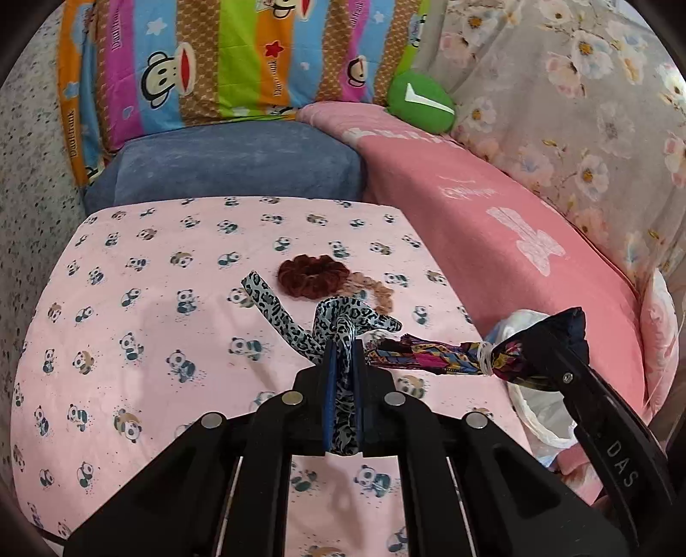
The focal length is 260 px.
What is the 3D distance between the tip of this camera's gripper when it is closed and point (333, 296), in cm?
19.8

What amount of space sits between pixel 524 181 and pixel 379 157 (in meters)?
0.730

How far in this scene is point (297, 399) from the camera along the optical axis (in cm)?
7.8

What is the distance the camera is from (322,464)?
0.196m

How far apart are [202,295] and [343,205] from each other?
12.52 inches

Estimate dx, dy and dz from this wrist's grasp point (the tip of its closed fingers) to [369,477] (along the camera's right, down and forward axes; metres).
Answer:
(0.024, 0.150, 0.063)

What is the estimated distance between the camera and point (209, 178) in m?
0.518

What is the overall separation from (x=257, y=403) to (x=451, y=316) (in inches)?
11.04

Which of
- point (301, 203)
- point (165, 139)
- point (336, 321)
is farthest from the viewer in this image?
point (165, 139)

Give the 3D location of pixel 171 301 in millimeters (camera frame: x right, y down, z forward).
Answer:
(-208, 28, 269)

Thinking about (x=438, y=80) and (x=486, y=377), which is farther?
(x=438, y=80)

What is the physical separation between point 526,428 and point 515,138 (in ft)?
3.715

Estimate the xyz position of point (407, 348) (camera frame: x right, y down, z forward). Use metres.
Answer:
(0.043, 0.047, 0.170)

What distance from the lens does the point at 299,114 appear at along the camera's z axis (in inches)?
36.11

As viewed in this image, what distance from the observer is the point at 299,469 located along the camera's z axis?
0.616 ft

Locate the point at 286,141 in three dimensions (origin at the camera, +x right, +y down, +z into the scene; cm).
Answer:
(-18.2, -43.2, 73.8)

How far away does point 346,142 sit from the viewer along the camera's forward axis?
0.786 m

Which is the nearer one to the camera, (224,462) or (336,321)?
(224,462)

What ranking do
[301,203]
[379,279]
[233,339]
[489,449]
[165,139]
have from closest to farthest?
1. [489,449]
2. [233,339]
3. [379,279]
4. [301,203]
5. [165,139]

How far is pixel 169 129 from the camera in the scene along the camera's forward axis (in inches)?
25.07

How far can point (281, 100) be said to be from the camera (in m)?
0.820

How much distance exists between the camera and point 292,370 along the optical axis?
255mm

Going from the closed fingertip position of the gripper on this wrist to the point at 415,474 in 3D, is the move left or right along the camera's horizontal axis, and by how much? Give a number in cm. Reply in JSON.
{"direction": "right", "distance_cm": 1.7}

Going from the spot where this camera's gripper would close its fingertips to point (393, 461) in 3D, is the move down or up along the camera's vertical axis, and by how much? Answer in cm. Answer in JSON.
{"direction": "down", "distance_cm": 14.2}

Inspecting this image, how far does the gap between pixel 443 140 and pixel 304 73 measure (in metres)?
0.657

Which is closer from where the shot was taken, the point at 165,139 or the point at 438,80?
the point at 165,139

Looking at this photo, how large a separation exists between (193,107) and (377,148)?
2.067 feet
